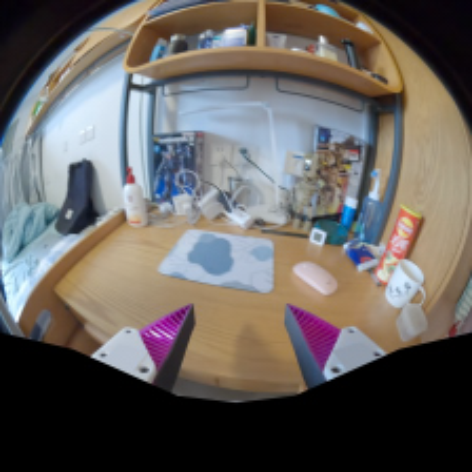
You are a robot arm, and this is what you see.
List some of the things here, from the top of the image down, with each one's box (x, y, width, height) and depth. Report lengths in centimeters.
white bottle: [124, 169, 24, 59], 51.4 cm
white power strip: [225, 209, 30, 21], 57.3 cm
small white square device: [310, 228, 17, 19], 53.1 cm
grey mouse pad: [158, 230, 116, 63], 44.5 cm
pink computer mouse: [293, 261, 44, 34], 38.4 cm

